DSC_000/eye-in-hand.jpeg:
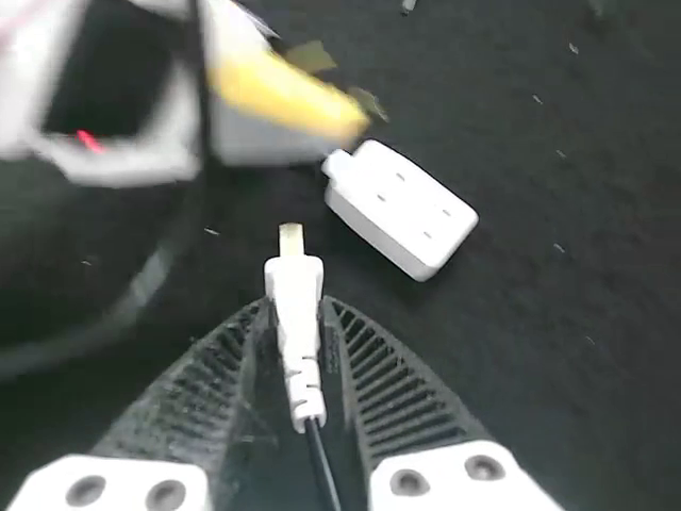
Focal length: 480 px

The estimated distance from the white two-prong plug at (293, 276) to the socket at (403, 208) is 6 centimeters.
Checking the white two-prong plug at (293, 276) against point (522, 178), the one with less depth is the white two-prong plug at (293, 276).
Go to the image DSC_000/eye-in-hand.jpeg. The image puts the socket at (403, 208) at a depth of 17 centimeters.
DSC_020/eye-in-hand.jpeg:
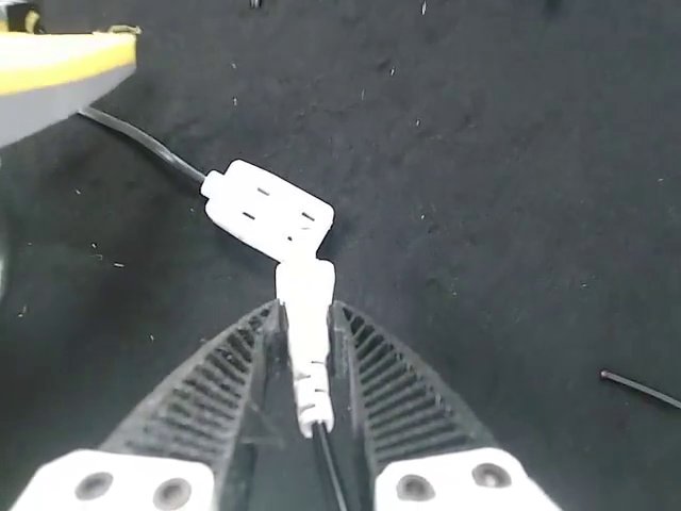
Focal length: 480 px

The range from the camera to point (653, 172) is 23 centimeters.
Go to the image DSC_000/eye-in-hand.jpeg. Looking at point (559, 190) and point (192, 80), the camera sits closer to point (192, 80).
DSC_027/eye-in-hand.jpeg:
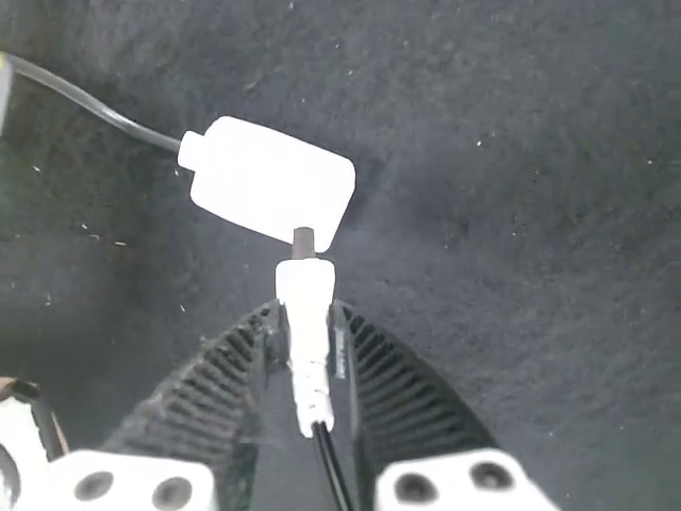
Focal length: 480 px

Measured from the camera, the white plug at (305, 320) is 13 centimeters away.
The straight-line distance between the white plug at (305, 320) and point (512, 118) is 9 centimeters.
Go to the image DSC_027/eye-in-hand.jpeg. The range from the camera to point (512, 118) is 16 centimeters.
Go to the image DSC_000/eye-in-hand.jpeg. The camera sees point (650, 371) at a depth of 17 centimeters.
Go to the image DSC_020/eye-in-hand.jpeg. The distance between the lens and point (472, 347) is 21 centimeters.
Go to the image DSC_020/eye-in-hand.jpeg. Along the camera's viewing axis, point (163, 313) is 21 centimeters out.
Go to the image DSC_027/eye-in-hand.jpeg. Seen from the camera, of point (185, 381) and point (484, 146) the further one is point (484, 146).
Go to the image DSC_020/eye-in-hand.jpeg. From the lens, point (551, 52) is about 23 centimeters away.
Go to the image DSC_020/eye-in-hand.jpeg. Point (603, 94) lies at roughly 23 centimeters from the camera.
